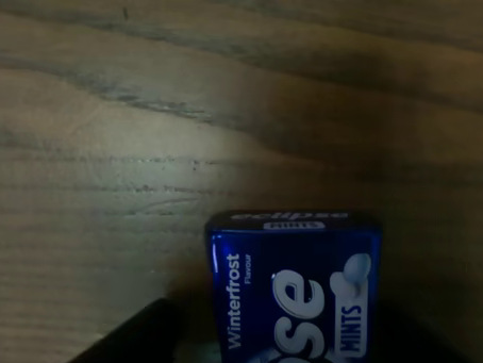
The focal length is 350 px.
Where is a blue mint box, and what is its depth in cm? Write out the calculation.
Pixel: (298, 309)
Edges: (214, 297), (375, 297)
Size in pixels = 375 − 214 = 161 px
Physical size ≈ 3.6 cm
Depth = focal length × physical size / size in pixels = 350 × 3.6 / 161 = 7.8 cm
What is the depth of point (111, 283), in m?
0.099
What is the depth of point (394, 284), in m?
0.101
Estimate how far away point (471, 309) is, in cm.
10.2
